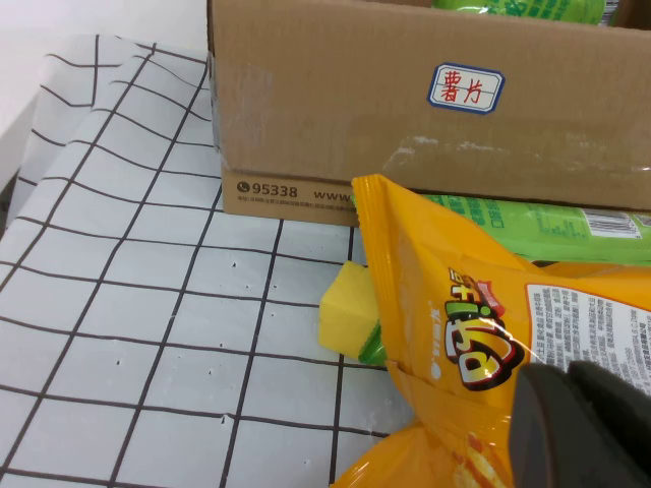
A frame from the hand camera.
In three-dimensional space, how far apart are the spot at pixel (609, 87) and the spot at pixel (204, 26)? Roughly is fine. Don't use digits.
Thirty-six centimetres

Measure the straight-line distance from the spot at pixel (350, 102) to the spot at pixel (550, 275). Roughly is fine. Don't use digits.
Sixteen centimetres

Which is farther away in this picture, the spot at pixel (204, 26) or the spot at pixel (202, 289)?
The spot at pixel (204, 26)

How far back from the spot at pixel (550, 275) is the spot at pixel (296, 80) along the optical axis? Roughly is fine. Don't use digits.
Nine centimetres

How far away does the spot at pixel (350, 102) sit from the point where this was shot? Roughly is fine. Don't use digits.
Thirty-five centimetres

